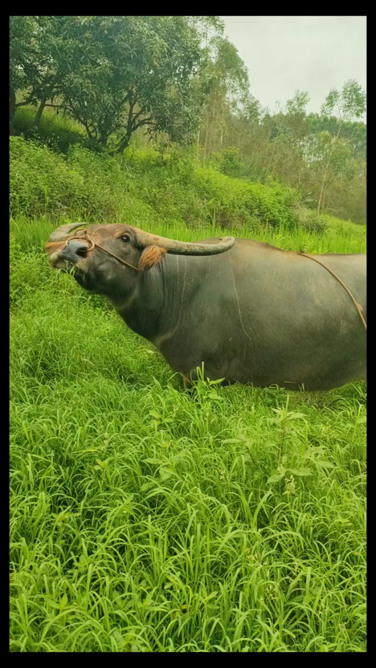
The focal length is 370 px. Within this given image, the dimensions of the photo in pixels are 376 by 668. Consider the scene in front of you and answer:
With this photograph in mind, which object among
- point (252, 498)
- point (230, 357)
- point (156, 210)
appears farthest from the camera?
point (156, 210)

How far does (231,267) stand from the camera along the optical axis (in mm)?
2684

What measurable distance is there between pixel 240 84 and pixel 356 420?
253 cm

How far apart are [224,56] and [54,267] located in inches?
77.6

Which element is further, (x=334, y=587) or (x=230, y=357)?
(x=230, y=357)

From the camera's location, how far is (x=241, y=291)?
2.64 metres

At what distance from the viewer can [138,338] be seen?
10.7 ft

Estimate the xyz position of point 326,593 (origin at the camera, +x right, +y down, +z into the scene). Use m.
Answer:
(0.54, 1.02, 1.45)

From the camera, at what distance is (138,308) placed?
2.74 metres

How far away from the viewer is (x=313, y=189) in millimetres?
2895

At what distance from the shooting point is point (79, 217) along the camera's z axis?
3.53m

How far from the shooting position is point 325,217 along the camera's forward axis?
2.80 m

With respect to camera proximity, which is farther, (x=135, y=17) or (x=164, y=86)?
(x=164, y=86)

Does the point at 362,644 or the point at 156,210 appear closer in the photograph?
the point at 362,644

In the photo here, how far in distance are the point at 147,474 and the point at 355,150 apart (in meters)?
2.25

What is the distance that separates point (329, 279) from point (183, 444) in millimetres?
1505

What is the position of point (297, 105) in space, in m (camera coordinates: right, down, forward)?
(0.77, -1.60, 2.59)

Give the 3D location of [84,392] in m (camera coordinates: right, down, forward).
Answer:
(-0.75, 0.42, 2.65)

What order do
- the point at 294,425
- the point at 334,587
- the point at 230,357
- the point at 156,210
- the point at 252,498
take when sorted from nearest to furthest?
the point at 334,587, the point at 252,498, the point at 294,425, the point at 230,357, the point at 156,210

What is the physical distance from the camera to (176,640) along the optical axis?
1320mm

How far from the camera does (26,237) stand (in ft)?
11.4

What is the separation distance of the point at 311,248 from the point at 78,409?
2136 millimetres

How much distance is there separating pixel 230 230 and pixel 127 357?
1427 mm
